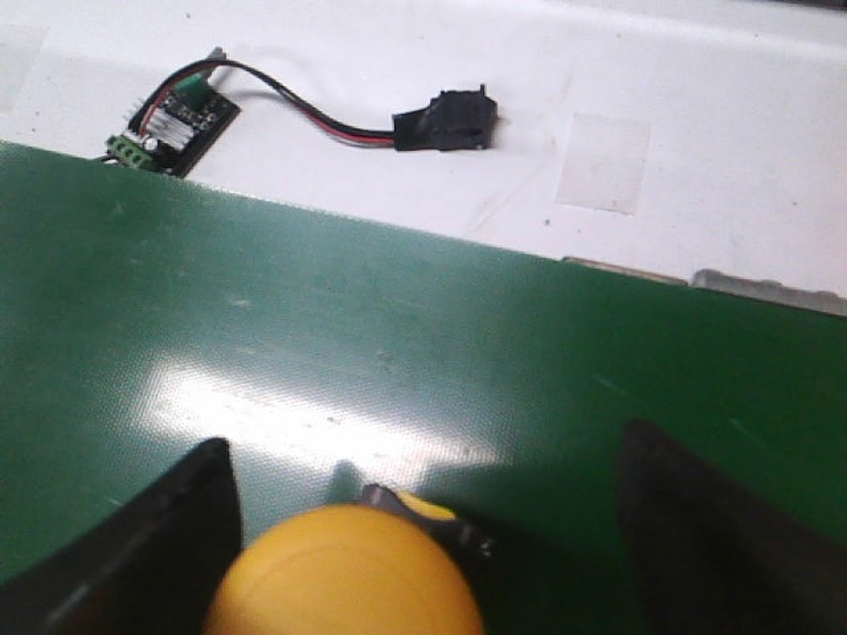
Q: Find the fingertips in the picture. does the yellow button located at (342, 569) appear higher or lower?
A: lower
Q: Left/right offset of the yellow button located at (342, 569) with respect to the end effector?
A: left 0.5 in
